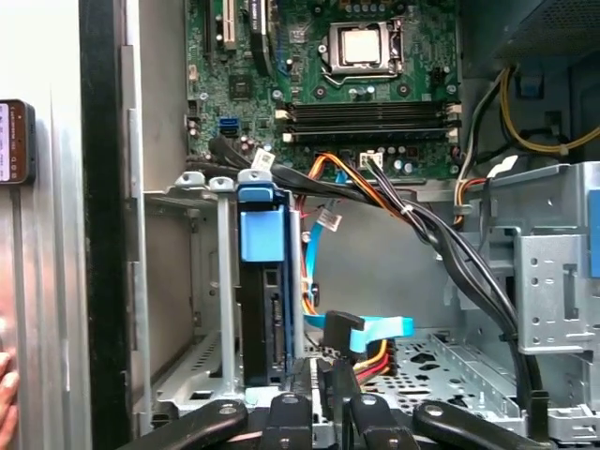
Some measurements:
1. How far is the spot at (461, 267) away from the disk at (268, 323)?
127mm
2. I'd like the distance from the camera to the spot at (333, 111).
327mm
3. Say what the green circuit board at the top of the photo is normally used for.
connecting a computer's components
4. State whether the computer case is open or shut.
open
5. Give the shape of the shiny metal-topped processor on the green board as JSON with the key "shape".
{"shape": "square"}
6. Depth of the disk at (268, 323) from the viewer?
198mm
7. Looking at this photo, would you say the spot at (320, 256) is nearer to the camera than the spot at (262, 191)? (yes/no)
no
